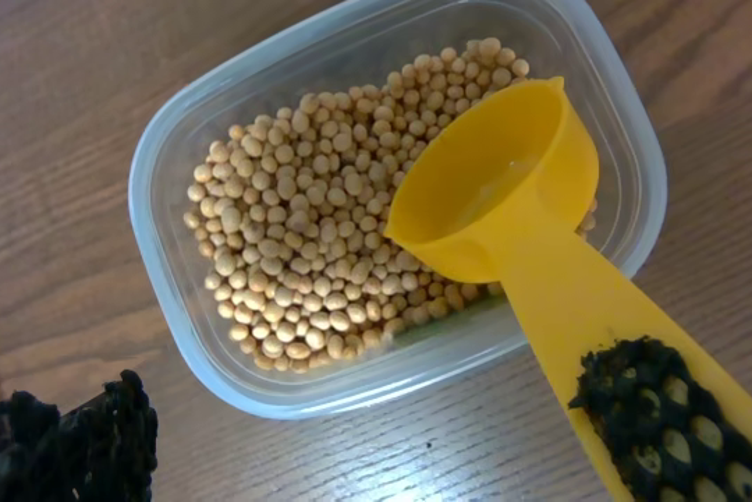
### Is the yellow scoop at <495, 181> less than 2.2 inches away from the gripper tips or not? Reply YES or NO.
NO

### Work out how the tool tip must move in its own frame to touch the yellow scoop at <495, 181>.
1.6 inches to the right, 1.2 inches up, 2.5 inches forward

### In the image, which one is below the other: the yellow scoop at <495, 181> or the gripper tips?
the gripper tips

